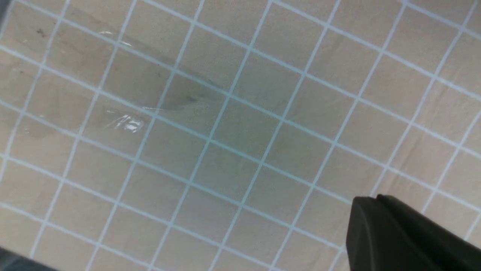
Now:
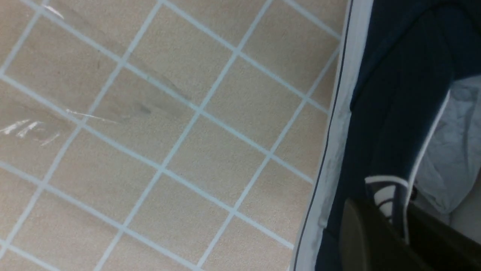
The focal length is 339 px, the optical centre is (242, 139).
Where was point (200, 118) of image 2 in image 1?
[230, 100]
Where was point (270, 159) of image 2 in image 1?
[283, 122]
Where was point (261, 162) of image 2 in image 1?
[278, 125]
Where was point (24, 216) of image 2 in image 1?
[127, 180]
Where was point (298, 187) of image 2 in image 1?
[307, 139]
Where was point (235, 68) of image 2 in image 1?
[250, 61]
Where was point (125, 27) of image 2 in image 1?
[172, 46]
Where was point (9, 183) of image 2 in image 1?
[115, 160]
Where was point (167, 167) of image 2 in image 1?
[212, 138]
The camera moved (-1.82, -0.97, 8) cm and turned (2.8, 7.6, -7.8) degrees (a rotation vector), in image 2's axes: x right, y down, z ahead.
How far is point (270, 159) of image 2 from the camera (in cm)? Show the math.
Same point in image 1: (283, 122)
Lens distortion: small
Without the rotation = (283, 122) rotated by (-2.8, -7.6, 7.8) degrees = (239, 141)
Parallax in x = 239 − 270 = -31 px
Pixels from centre = 239 − 242 = -3 px
Depth = (focal length × move right − pixels from centre × move ahead) ÷ parallax = (339 × (-1.82) − (-3) × 8) ÷ (-31) = (-616.98 − (-24)) ÷ (-31) = -592.98 ÷ (-31) = 19.1 cm
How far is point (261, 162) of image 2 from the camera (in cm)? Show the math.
Same point in image 1: (278, 125)
Lens distortion: small
Without the rotation = (278, 125) rotated by (-2.8, -7.6, 7.8) degrees = (233, 144)
Parallax in x = 233 − 261 = -28 px
Pixels from centre = 233 − 242 = -9 px
Depth = (focal length × move right − pixels from centre × move ahead) ÷ parallax = (339 × (-1.82) − (-9) × 8) ÷ (-28) = (-616.98 − (-72)) ÷ (-28) = -544.98 ÷ (-28) = 19.5 cm
